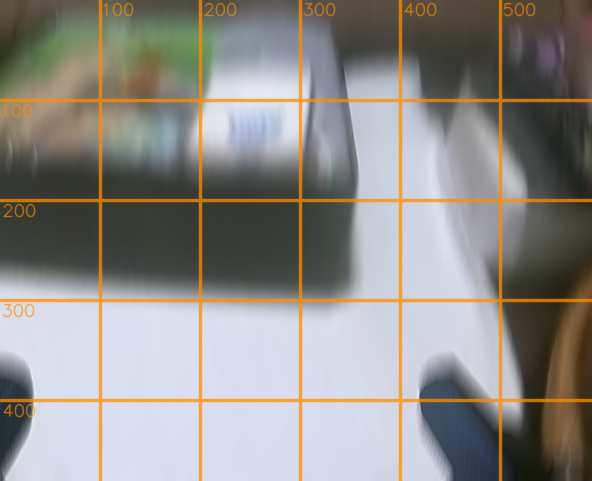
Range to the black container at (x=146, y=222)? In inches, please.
11.1in
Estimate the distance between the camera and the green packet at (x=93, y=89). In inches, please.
13.0in
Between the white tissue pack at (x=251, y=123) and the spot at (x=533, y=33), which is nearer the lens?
the white tissue pack at (x=251, y=123)
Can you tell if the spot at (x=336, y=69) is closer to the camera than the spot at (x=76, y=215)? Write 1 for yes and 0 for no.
0
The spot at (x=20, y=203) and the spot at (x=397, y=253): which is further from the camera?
the spot at (x=397, y=253)
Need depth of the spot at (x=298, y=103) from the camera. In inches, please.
12.6in
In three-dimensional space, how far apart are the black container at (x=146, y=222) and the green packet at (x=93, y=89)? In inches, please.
5.3in
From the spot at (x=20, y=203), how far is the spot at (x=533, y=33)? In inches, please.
44.8in
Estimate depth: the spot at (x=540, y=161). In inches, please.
12.1in
